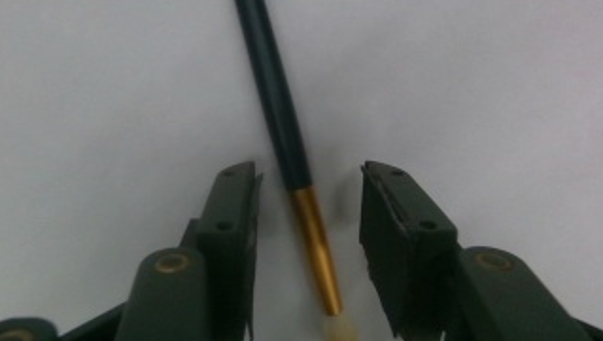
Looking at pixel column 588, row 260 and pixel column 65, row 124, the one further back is pixel column 588, row 260.
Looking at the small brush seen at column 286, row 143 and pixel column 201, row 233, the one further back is the small brush seen at column 286, row 143.
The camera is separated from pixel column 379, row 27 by 11.2 centimeters.
